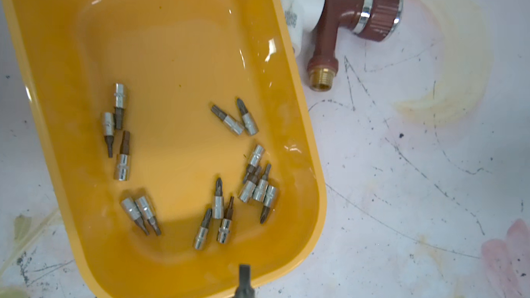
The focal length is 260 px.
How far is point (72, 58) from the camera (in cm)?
20.2
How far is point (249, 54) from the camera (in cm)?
22.9
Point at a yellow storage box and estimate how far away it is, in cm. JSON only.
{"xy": [158, 51], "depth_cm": 22.1}
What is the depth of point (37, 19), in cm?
16.6
